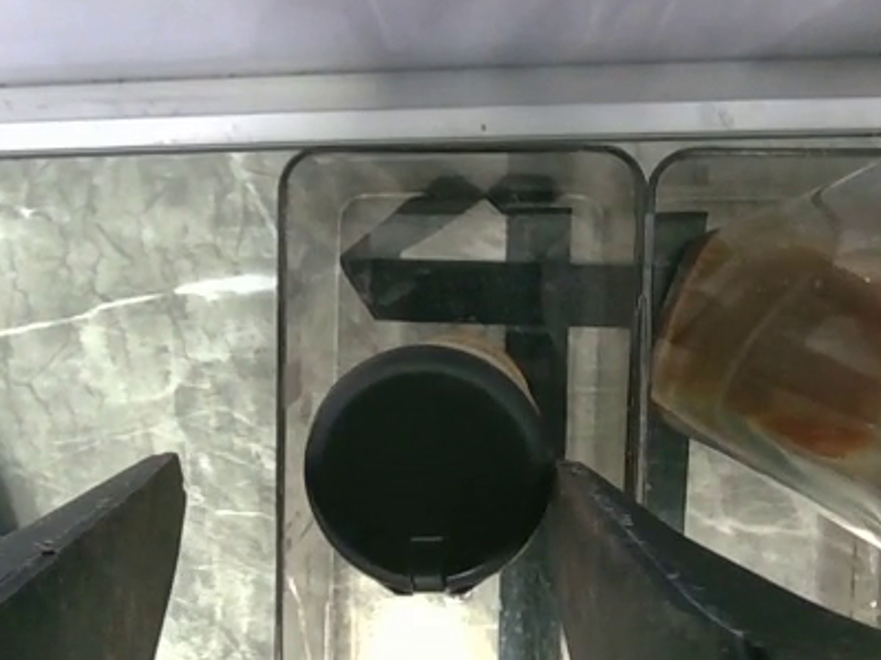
Q: Wider than 2.3 cm? I mean the black cap @ column 431, row 458. Answer yes or no.
A: yes
